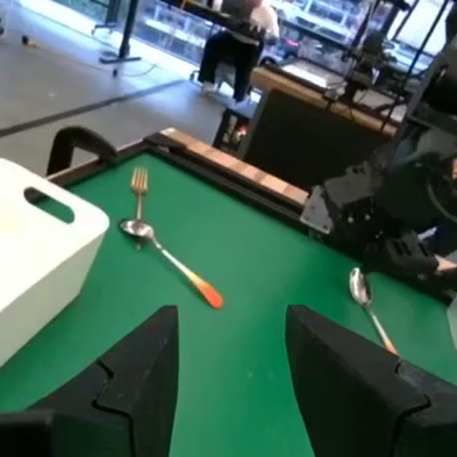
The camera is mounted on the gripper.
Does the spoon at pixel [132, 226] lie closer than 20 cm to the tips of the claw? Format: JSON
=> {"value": false}
